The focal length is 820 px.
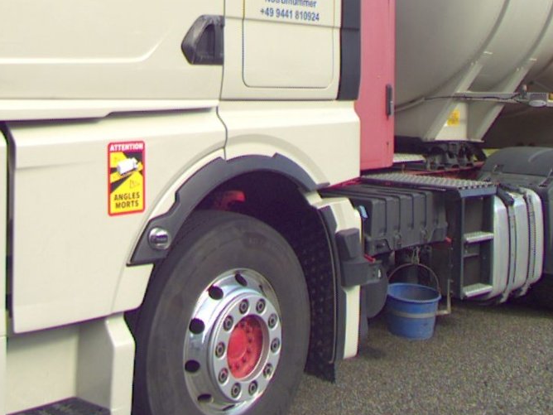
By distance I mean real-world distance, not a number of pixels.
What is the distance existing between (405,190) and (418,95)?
1.33 meters

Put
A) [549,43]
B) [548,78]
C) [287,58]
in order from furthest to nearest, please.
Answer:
[548,78] > [549,43] > [287,58]

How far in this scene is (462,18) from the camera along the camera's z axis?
5.35m

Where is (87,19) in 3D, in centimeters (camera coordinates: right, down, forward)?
(-64, -61, 270)

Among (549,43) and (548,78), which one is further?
(548,78)

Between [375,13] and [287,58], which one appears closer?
[287,58]

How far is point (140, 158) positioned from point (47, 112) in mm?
401

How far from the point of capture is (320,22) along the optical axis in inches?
144

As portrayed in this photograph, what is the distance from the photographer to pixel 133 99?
9.42 feet

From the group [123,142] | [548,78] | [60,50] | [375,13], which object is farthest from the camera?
[548,78]

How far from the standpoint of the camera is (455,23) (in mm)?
5374

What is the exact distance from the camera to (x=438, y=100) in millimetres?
5822

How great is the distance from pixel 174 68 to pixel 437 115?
319 cm

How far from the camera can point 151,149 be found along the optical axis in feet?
9.56

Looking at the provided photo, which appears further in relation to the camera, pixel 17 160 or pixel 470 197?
pixel 470 197

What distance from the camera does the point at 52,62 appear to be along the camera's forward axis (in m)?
2.62

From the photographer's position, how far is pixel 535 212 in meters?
5.42

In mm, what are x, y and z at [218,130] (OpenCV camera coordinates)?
(-228, -284, 3187)

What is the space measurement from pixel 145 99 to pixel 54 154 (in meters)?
0.43

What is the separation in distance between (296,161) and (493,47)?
264 cm

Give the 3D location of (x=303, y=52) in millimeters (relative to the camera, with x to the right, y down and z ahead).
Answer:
(112, -640, 3568)

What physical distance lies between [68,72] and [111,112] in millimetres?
220

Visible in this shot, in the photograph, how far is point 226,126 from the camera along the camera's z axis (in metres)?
3.21
